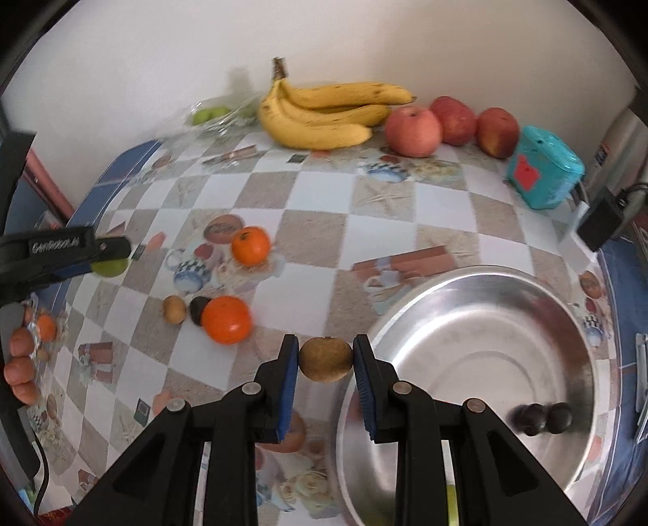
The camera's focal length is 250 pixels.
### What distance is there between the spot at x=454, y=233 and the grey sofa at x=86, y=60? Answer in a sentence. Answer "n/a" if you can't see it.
n/a

### Checking: how far is the spot at x=226, y=105 from my camera right now? Answer in a sentence.
The camera is 0.363 meters from the spot at x=226, y=105.

### How far away does the spot at x=379, y=183 sit from the point where this was shot? Tell me briefly.
Around 0.255 meters.

### How much is the distance from the green fruit at x=108, y=267 to the spot at x=470, y=289? Answer in a sentence. Answer "n/a" if you can't see it.
They're about 0.290 meters apart.

